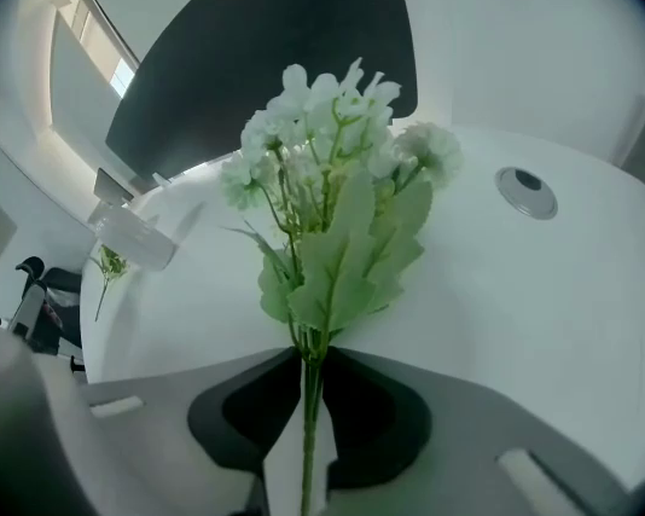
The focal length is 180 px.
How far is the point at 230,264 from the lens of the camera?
0.558ft

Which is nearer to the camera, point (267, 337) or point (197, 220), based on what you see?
point (267, 337)

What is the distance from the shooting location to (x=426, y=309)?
0.10 metres

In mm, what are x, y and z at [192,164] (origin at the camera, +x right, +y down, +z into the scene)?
(-297, -214, 338)

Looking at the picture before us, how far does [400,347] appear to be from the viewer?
0.09 metres

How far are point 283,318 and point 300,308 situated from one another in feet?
0.12

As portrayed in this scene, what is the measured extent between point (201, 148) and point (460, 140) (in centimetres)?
42.8

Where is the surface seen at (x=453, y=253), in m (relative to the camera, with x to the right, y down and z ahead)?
(0.090, -0.003, 0.110)

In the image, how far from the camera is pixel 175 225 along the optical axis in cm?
26.8

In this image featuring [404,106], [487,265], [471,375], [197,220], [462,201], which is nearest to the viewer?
[471,375]

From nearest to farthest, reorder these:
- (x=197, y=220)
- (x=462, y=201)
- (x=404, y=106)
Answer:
(x=462, y=201), (x=404, y=106), (x=197, y=220)

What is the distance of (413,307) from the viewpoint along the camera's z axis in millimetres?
102

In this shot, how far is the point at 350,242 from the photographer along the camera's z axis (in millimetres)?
81

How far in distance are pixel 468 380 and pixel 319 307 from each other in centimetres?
9.2

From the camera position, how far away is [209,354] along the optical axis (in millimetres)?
126

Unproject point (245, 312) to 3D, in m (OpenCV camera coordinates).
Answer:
(-0.061, 0.044, 0.136)

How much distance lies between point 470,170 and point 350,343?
7.40 inches

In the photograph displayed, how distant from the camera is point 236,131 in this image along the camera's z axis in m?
0.24

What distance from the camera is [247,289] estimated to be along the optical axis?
14.7 cm

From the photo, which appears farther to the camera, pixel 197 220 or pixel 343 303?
pixel 197 220

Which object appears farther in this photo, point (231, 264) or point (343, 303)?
point (231, 264)

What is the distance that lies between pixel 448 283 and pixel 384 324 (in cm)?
4.9

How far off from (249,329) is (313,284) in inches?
3.10
